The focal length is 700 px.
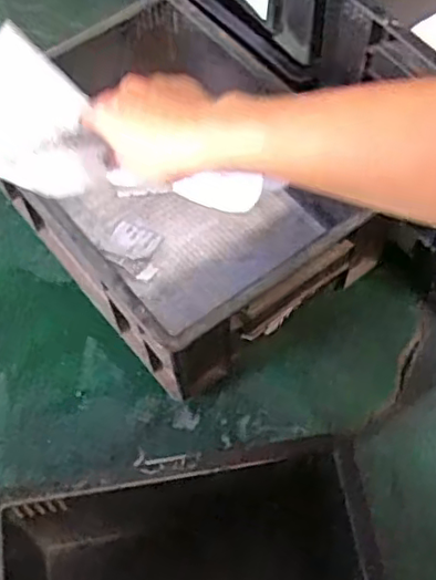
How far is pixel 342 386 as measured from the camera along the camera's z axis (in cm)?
62.1

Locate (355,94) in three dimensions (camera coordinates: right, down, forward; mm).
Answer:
(72, -102, 373)

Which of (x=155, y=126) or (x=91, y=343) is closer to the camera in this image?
(x=155, y=126)

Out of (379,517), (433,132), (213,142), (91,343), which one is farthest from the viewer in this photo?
(91,343)

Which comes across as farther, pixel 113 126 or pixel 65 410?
pixel 65 410

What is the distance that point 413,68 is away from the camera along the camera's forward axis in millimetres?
511

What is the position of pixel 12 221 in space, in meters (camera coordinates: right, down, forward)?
(-0.209, -0.068, 0.724)

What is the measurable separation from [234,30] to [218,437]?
0.39 m

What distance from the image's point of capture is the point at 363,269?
66.5 centimetres

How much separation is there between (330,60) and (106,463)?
39.7cm

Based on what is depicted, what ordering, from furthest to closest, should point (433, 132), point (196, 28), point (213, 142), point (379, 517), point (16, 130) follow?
1. point (196, 28)
2. point (379, 517)
3. point (16, 130)
4. point (213, 142)
5. point (433, 132)

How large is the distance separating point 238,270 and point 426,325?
7.33 inches

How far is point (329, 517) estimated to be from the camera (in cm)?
50.6

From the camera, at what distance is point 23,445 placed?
0.60 meters

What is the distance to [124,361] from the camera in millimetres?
631

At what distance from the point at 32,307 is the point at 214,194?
267mm

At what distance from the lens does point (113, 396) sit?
2.030 feet

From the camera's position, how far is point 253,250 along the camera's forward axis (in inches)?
26.76

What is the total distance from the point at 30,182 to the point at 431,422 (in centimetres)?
38.8

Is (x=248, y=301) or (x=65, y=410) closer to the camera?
(x=248, y=301)

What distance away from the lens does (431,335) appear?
2.129ft

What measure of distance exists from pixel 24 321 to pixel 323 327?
0.28m

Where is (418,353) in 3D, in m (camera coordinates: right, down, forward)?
(0.187, 0.059, 0.640)
